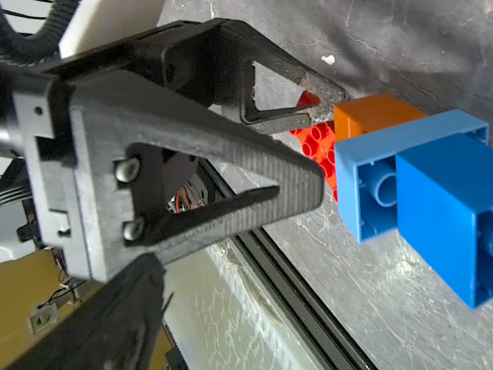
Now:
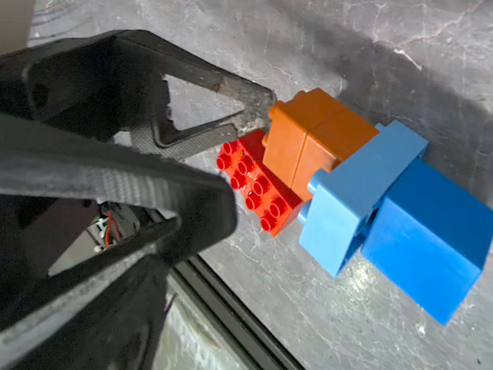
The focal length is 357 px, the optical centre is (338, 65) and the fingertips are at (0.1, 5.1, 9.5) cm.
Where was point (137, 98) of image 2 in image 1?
[231, 80]
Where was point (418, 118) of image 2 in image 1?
out of view
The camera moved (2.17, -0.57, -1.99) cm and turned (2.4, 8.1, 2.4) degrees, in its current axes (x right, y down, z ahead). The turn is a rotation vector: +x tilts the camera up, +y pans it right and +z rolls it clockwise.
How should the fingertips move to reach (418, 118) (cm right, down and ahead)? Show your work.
Match in image 1: out of view, so can't triangulate
Depth by eye ~ 17.1 cm
Right of the camera ~ 3.9 cm
Down from the camera ~ 2.4 cm
Offset = (right, down, depth) - fingertips = (3.9, 2.4, 17.1) - (0.1, 5.1, 9.5) = (3.8, -2.7, 7.6) cm
Is that point where the fingertips would close? no
